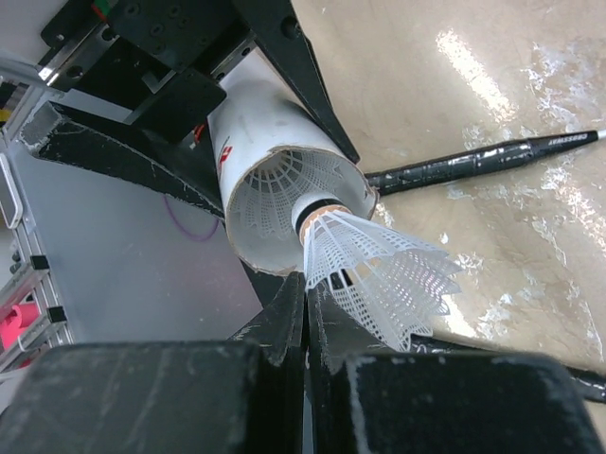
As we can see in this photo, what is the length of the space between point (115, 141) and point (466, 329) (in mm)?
331

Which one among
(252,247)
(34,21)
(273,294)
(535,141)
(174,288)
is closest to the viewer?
(34,21)

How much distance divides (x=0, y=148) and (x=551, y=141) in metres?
0.981

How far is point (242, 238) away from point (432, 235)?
0.250m

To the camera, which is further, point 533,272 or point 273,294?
point 273,294

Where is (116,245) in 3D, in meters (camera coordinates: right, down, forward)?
(-0.310, 0.020, 0.593)

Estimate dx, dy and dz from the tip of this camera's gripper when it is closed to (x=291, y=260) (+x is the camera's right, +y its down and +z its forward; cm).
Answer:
(-0.8, -0.5, 3.0)

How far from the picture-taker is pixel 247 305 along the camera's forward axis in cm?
47.1

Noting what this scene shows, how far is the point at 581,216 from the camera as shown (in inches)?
12.21

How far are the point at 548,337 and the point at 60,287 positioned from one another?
75.1 centimetres

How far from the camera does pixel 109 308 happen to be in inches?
23.68

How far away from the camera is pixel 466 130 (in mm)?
355

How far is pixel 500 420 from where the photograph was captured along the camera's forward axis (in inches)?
1.16

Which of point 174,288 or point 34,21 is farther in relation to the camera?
point 174,288

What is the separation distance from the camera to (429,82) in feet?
1.220

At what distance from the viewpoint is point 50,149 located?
138 millimetres

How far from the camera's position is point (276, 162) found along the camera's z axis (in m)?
0.217

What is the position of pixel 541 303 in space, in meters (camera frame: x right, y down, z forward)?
(0.203, 0.062, 0.324)

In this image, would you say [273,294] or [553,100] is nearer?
[553,100]

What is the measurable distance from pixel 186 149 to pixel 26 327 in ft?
2.417

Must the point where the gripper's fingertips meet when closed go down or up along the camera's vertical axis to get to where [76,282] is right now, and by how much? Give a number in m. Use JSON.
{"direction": "down", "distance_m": 0.069}

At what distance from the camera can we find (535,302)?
32.6cm

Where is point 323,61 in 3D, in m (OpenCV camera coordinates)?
(0.015, -0.198, 0.430)

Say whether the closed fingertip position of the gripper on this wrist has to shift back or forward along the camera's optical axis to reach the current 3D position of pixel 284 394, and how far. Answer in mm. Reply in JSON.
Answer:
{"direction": "back", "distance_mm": 99}

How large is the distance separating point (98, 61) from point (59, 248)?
2.106ft

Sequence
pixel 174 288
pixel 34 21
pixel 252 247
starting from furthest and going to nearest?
pixel 174 288 > pixel 252 247 > pixel 34 21

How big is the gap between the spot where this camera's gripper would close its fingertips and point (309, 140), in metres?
0.056
